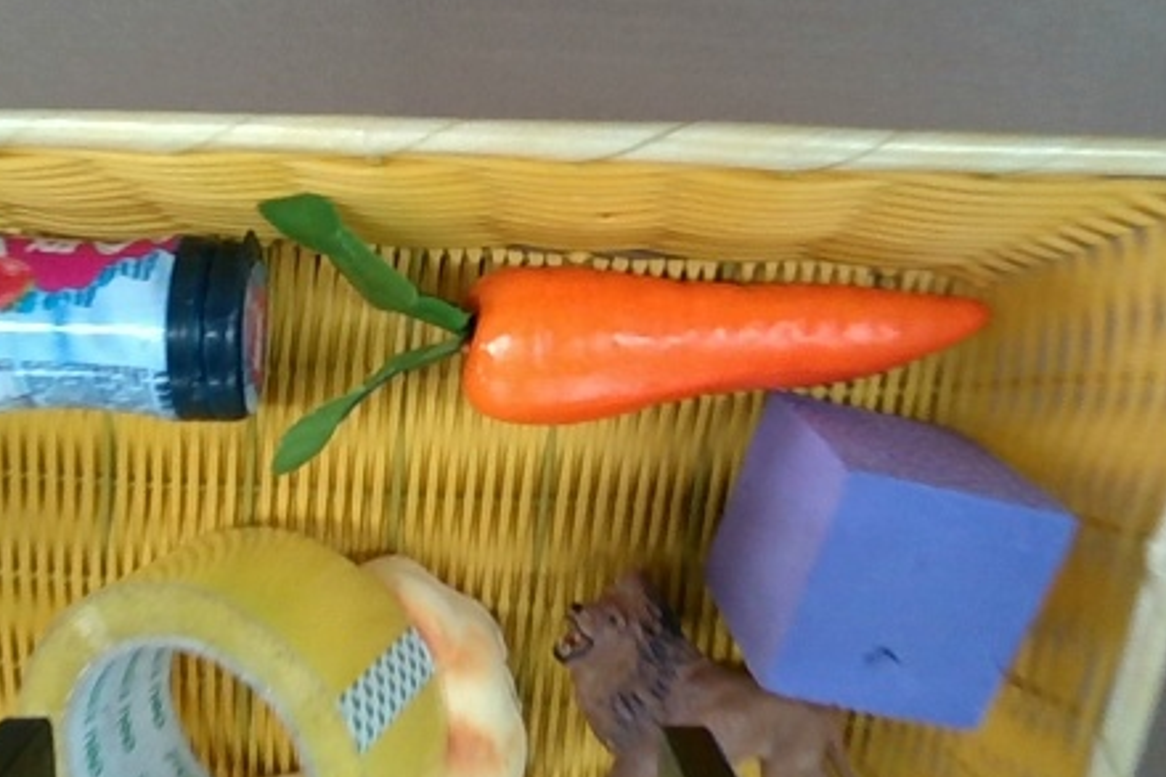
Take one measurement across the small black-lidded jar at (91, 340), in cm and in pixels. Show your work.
Actual size ≈ 4.2 cm
Endpoints: (89, 409), (94, 242)
Apparent size = √((94 - 89)² + (409 - 242)²) = 167 px
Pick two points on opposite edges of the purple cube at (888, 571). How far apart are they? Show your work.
Actual size ≈ 8.3 cm
Endpoints: (724, 506), (1029, 628)
Apparent size = √((1029 - 724)² + (628 - 506)²) = 328 px
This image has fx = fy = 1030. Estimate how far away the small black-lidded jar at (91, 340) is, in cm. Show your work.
Depth = focal length · actual size / apparent size = 1030 · 4.2 / 167 = 25.9 cm
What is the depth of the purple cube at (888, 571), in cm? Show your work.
Depth = focal length · actual size / apparent size = 1030 · 8.3 / 328 = 26.1 cm
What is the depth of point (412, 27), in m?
0.278
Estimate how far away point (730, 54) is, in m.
0.276
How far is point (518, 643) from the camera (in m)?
0.324
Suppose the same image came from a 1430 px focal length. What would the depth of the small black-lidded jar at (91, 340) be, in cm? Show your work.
Depth = focal length · actual size / apparent size = 1430 · 4.2 / 167 = 36.0 cm
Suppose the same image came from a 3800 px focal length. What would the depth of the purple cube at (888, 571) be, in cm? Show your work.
Depth = focal length · actual size / apparent size = 3800 · 8.3 / 328 = 96.2 cm
